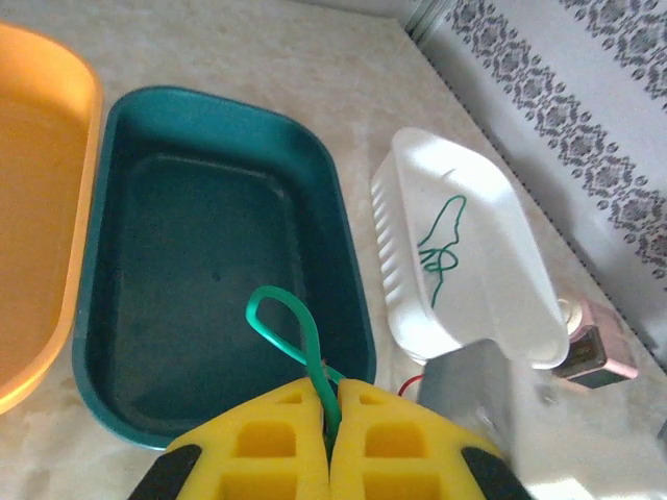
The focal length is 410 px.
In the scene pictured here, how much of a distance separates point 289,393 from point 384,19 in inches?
29.82

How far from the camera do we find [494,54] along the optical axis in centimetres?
67.4

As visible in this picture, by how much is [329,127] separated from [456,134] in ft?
0.753

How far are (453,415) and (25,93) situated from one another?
1.125 ft

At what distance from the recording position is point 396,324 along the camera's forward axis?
340 mm

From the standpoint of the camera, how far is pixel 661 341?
1.888ft

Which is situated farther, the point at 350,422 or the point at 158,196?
the point at 158,196

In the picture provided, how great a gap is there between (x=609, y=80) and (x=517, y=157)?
0.160m

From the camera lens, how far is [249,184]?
36.1 centimetres

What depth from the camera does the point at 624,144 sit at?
0.563 metres

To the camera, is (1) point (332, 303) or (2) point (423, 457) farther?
(1) point (332, 303)

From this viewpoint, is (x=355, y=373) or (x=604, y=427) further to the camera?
(x=604, y=427)

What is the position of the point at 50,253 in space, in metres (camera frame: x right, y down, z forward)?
(-0.175, 0.000, 0.258)

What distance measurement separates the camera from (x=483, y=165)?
0.457m

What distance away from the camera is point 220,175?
352 millimetres

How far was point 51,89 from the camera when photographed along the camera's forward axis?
0.930 feet

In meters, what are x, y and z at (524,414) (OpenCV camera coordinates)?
(0.046, 0.037, 0.093)

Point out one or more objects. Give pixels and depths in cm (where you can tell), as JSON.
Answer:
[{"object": "green cable", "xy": [283, 318]}, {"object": "white tray", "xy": [469, 313], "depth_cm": 40.8}]
